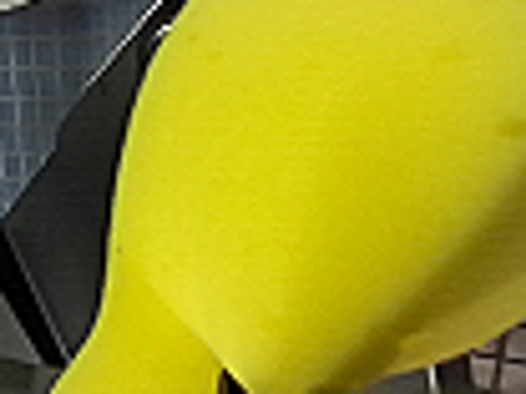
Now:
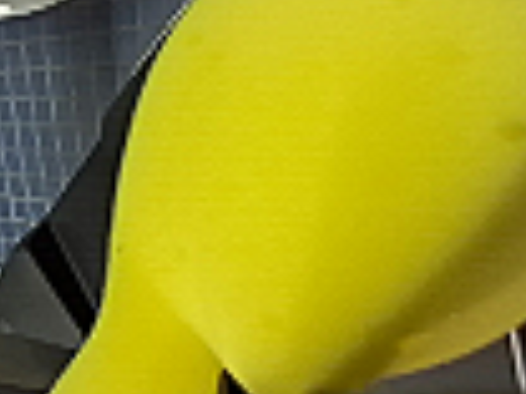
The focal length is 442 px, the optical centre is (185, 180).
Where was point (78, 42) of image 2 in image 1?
[44, 46]
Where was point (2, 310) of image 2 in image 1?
out of view
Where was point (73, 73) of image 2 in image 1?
[38, 76]
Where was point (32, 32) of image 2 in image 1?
out of view
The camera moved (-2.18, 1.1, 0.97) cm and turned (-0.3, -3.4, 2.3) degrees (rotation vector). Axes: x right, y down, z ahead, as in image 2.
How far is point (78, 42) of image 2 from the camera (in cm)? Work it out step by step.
Same point in image 1: (44, 46)
Lens distortion: small
Corrected for the turn = (44, 46) rotated by (0.3, 3.4, -2.3) degrees = (67, 51)
Parallax in x = 67 - 78 = -11 px
Pixels from centre = 67 - 185 = -118 px
Depth = (focal length · move right - pixels from centre · move ahead) / parallax = (442 · (-2.18) - (-118) · 0.97) / (-11) = (-963.56 - (-114.46)) / (-11) = -849.1 / (-11) = 77.2 cm
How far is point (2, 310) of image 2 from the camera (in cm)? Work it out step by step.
Same point in image 1: out of view, so can't triangulate
Estimated depth ≈ 60.1 cm
